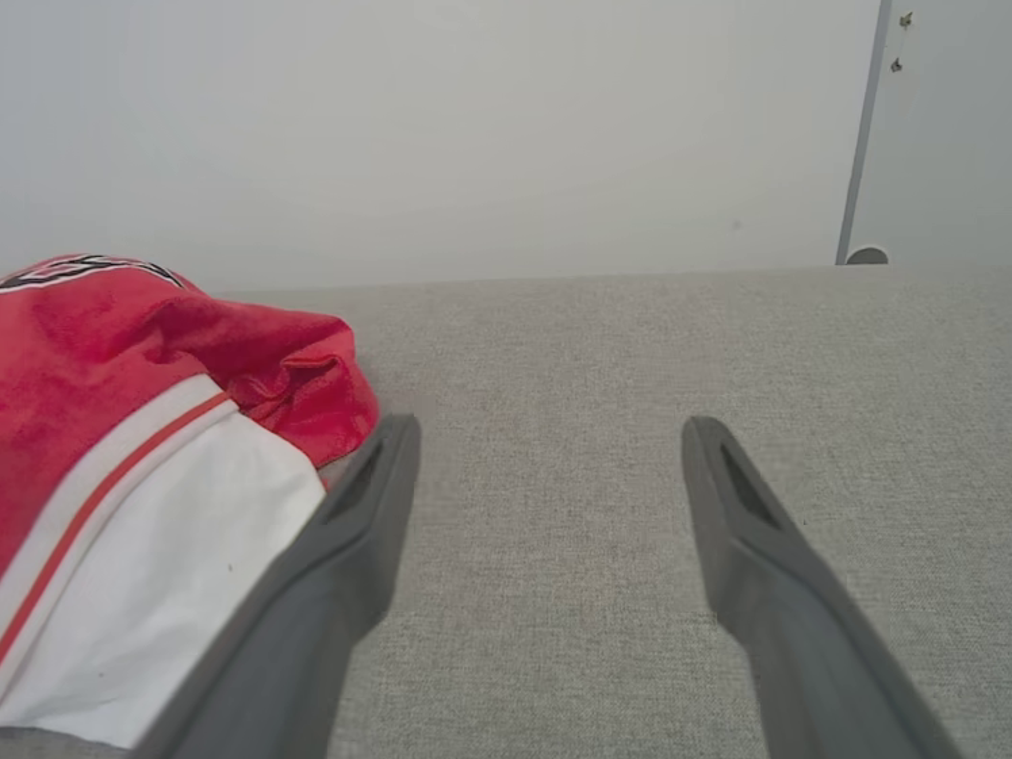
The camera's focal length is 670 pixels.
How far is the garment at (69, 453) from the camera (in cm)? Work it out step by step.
Actual span ≈ 15.5 cm
Endpoints: (10, 723), (113, 258)
Span in pixels = √((113 − 10)² + (723 − 258)²) = 476 px
Distance from the camera = focal length × actual span / span in pixels = 670 × 15.5 / 476 = 21.8 cm
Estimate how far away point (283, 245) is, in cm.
65.9
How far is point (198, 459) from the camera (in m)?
0.227
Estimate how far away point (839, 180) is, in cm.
60.0
